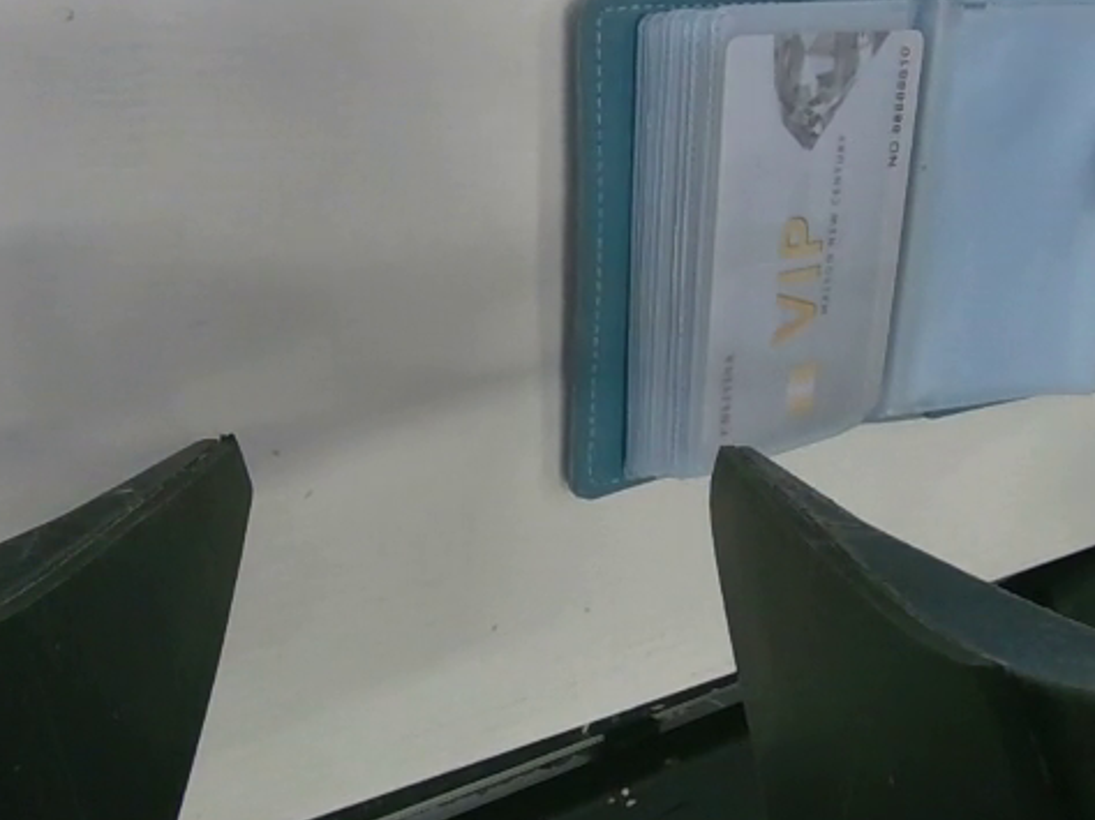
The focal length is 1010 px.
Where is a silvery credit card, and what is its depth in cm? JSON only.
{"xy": [821, 88], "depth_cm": 19.6}
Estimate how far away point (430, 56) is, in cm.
17.6
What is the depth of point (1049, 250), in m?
0.235
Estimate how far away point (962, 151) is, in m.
0.221
